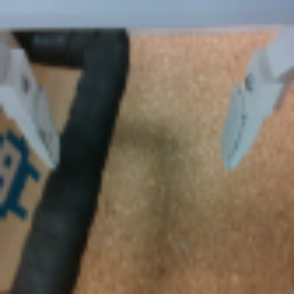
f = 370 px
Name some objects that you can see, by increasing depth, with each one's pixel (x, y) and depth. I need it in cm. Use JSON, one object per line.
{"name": "black foam tube", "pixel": [50, 264], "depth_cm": 17.7}
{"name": "black foam tube", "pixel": [43, 47], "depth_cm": 26.9}
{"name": "cardboard box", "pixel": [22, 176], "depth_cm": 27.8}
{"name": "cardboard box", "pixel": [61, 85], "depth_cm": 32.9}

